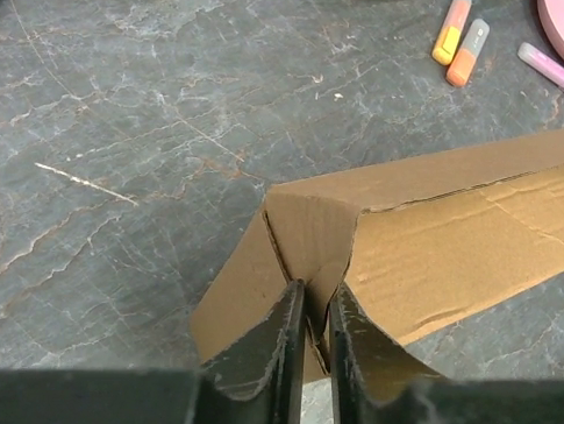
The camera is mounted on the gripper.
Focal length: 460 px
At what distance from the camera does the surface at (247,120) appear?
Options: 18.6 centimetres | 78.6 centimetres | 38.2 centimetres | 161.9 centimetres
38.2 centimetres
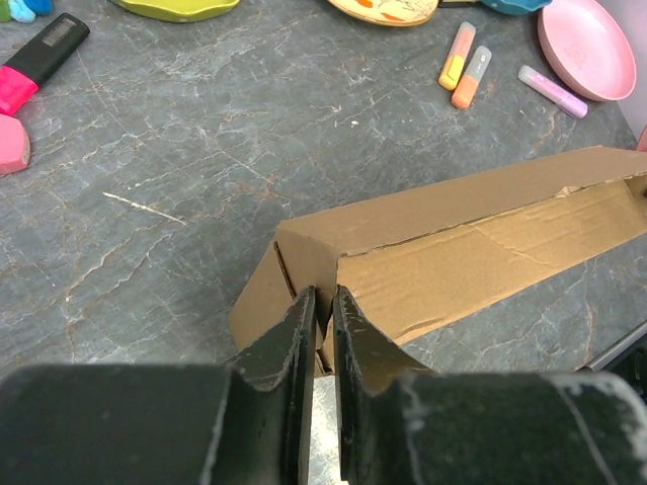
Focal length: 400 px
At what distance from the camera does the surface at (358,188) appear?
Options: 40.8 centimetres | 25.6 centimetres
40.8 centimetres
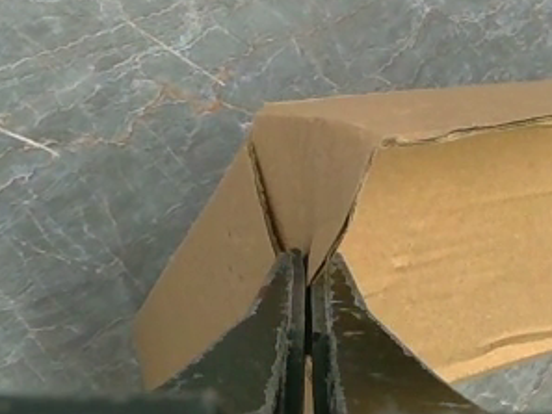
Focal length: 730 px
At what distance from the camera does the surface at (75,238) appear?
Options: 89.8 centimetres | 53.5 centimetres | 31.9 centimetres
31.9 centimetres
